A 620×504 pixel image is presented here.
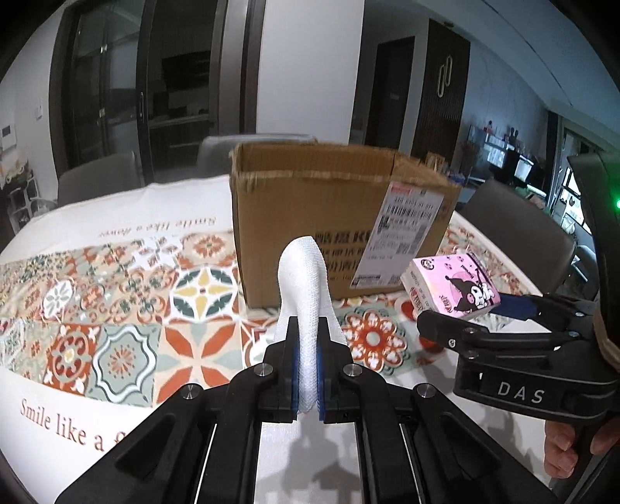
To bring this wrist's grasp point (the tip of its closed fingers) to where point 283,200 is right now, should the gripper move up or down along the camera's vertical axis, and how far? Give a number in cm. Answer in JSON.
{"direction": "up", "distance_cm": 8.4}

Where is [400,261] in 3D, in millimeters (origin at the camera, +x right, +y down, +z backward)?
(106, -3, -256)

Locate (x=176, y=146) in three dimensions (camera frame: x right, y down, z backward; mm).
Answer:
(-1761, -1587, -2594)

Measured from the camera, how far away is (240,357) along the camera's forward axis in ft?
0.69

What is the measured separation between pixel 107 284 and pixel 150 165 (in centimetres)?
141.1

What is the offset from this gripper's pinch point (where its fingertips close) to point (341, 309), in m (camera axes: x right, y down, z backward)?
(0.040, 0.018, -0.137)

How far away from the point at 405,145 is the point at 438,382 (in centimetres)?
278.9

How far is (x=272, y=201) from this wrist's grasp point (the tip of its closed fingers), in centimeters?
9.9

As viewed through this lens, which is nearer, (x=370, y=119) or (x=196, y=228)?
(x=196, y=228)

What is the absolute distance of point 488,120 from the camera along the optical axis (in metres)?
2.02

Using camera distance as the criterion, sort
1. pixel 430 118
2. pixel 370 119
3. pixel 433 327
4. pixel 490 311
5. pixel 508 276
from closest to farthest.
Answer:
pixel 433 327
pixel 490 311
pixel 508 276
pixel 430 118
pixel 370 119

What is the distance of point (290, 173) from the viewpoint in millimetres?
169

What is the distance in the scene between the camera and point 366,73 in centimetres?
263.4

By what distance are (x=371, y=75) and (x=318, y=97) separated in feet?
8.05

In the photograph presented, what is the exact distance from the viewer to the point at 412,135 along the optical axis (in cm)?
215.7

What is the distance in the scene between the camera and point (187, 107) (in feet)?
8.33

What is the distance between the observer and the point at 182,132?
2518 mm

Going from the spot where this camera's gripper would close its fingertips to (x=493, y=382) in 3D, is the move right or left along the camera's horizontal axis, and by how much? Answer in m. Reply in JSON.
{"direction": "right", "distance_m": 0.078}

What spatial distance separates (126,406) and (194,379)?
0.08 m

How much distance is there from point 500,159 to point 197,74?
4455 millimetres

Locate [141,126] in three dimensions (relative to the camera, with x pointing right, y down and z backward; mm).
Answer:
(-1049, -870, -1046)

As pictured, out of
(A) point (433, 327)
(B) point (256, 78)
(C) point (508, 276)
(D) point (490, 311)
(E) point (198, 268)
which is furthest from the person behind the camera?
(B) point (256, 78)

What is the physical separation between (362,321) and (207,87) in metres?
3.60

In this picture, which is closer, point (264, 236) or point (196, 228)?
point (264, 236)

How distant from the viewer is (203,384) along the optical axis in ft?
0.59

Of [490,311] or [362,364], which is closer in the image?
[490,311]

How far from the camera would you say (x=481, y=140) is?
7.021ft
